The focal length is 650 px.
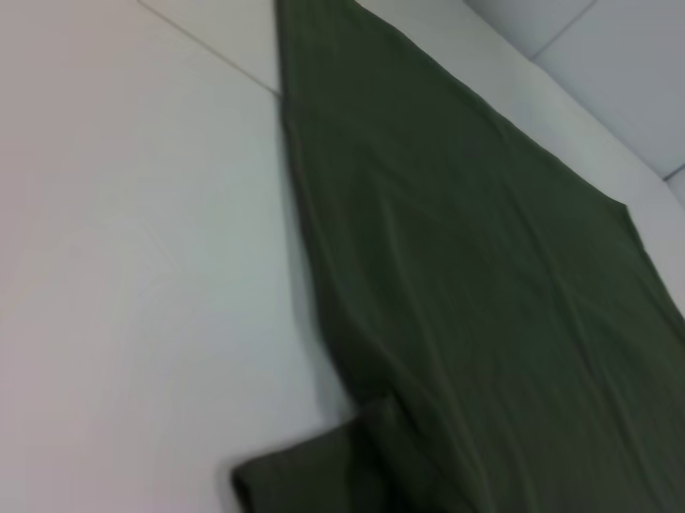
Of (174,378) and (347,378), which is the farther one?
(347,378)

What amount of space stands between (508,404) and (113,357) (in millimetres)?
212

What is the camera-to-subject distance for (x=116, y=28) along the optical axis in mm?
305

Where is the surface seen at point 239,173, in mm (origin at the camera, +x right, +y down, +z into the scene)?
(-44, -40, 301)

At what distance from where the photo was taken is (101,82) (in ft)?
0.896

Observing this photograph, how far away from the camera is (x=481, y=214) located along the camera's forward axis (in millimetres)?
469

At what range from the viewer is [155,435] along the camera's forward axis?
0.191 meters

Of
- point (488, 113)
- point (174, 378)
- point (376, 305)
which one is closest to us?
point (174, 378)

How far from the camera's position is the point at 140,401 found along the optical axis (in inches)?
7.64

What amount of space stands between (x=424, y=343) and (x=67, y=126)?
0.176 meters

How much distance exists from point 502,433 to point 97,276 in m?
0.201

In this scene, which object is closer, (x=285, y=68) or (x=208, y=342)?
(x=208, y=342)

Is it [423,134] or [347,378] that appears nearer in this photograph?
[347,378]

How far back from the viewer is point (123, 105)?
274 mm

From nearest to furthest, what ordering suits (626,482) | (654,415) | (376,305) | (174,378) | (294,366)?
(174,378)
(294,366)
(376,305)
(626,482)
(654,415)

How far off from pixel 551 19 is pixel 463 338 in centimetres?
76.1

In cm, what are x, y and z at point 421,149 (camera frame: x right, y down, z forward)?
(6.1, -8.0, 46.4)

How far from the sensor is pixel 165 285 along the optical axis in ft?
0.749

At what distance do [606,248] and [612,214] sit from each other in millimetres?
112

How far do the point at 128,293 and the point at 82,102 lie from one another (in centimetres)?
9.0

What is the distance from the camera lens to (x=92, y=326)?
0.650 feet

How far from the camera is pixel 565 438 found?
35.3 centimetres

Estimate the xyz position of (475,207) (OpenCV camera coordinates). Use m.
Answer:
(0.101, -0.038, 0.470)
